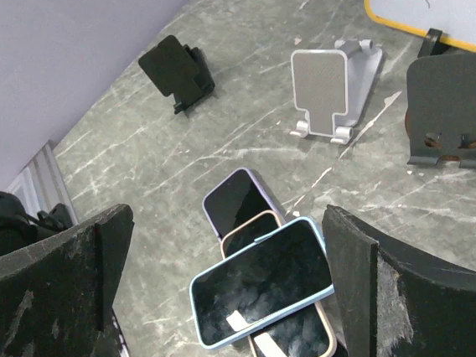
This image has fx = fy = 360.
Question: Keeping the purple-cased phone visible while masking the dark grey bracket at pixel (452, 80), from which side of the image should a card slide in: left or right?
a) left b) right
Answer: b)

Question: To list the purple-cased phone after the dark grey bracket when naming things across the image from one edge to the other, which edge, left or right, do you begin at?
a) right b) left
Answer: a)

